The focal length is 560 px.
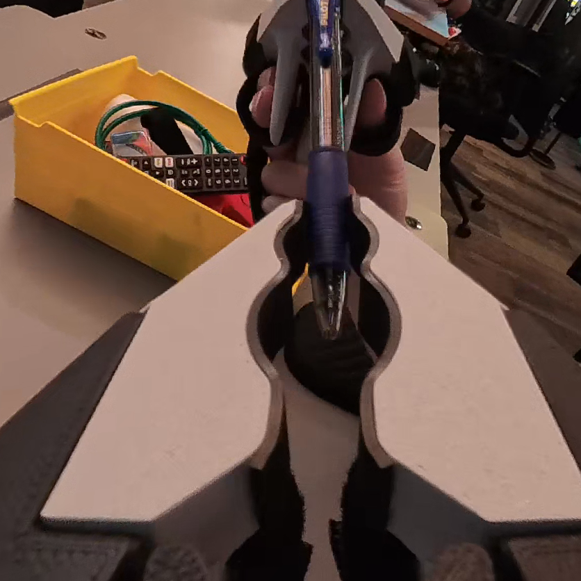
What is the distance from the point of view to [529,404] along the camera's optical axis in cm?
7.7

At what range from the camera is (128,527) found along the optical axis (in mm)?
67

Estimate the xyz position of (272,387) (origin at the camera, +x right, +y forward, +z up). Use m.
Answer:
(-0.002, 0.083, -0.014)

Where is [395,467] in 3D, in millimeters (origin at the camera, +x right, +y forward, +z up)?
(13, 71, -22)

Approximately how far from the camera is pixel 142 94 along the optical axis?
66.8 cm

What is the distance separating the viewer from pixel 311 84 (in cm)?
14.8

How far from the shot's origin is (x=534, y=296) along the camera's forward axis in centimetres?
242.6

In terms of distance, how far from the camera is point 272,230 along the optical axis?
118 millimetres

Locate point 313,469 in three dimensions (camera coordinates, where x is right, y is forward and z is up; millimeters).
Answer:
(22, 464, -143)

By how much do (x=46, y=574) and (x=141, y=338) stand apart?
0.037 meters

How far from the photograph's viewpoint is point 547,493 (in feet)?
0.217

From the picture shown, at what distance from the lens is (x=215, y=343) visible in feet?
0.298

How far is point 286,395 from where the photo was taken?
1.668 ft
